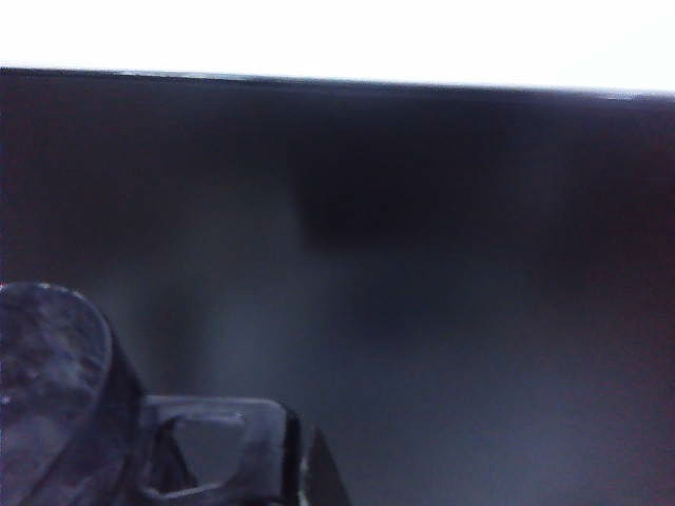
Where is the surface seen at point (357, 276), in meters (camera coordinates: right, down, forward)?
(0.006, 0.011, 0.216)

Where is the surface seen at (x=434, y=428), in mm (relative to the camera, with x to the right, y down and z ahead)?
(45, 89, 241)

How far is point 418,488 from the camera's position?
0.265 m

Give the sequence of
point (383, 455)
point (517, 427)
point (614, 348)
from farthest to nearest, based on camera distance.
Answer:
point (383, 455) > point (517, 427) > point (614, 348)

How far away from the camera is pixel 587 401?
0.213 m

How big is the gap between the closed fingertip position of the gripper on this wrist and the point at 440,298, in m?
0.127

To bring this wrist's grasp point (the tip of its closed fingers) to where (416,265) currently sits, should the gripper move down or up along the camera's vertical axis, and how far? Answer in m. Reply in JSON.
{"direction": "up", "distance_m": 0.031}

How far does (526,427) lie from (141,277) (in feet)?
0.667

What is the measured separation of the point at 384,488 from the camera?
272 millimetres

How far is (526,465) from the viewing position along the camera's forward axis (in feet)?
0.778

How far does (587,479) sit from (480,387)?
0.070 metres

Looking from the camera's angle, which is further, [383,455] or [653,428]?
[383,455]

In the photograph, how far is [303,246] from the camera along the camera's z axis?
21.8cm

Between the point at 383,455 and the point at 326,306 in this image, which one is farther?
the point at 383,455

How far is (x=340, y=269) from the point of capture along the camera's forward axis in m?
0.217

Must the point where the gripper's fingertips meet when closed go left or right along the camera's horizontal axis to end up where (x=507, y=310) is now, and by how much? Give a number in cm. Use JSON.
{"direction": "right", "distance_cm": 7.9}

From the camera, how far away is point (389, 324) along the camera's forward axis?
222 millimetres

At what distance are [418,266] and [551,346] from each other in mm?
66

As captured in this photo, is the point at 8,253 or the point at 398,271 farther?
the point at 8,253

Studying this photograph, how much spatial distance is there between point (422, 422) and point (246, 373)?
0.314 ft

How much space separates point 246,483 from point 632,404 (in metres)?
0.192

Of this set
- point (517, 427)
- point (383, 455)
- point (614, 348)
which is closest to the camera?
point (614, 348)

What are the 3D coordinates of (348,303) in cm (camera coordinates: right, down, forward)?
(0.2, 2.4, 22.3)

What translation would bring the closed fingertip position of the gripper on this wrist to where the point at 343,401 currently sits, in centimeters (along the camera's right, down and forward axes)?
(0.9, 4.0, 15.1)

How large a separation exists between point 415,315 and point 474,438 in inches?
2.92

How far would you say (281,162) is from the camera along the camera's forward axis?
205 millimetres

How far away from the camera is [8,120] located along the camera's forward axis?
0.765 feet
